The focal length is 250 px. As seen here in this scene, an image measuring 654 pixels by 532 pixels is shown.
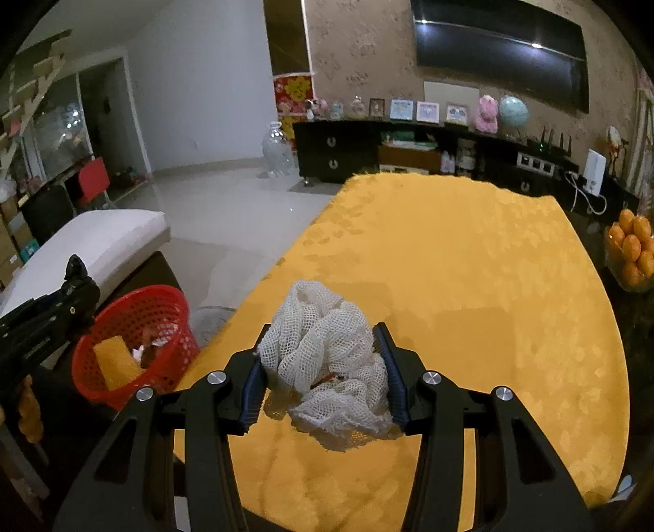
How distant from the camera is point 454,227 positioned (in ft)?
1.259

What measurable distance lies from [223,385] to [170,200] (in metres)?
2.359

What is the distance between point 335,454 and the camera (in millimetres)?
157

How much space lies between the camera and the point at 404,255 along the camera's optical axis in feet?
1.105

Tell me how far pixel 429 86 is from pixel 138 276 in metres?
1.805

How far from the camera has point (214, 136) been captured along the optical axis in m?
2.154

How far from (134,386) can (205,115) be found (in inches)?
106.10

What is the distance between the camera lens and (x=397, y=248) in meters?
0.351

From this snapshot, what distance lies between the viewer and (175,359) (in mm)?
224

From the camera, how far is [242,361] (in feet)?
0.292

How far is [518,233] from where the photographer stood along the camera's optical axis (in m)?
0.359

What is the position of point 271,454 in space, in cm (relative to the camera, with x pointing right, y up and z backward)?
(-4.2, -14.7, -15.7)

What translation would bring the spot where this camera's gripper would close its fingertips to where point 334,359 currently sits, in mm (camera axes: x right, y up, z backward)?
(2, 3, 39)

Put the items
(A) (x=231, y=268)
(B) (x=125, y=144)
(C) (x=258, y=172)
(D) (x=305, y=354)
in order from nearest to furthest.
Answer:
(D) (x=305, y=354), (A) (x=231, y=268), (C) (x=258, y=172), (B) (x=125, y=144)

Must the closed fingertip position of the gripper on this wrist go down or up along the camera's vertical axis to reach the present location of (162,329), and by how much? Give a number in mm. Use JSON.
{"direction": "down", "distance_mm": 62}

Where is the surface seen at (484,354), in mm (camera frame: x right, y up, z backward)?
(160, -85, -205)

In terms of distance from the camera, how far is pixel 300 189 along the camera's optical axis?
1590 millimetres

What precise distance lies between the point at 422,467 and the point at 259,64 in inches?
91.50

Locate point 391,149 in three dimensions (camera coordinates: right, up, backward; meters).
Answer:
(0.374, 0.675, -1.269)

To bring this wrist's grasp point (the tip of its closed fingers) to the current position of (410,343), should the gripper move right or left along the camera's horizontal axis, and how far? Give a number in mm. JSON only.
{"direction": "right", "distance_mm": 82}

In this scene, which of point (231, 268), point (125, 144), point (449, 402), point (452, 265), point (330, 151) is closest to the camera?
point (449, 402)

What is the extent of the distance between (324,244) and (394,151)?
116.6 centimetres

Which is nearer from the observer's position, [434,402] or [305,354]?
[434,402]

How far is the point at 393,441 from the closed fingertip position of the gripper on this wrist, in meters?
0.116

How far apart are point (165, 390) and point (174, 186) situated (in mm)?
2659

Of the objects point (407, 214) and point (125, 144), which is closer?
point (407, 214)

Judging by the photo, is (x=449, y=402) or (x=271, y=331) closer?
(x=449, y=402)
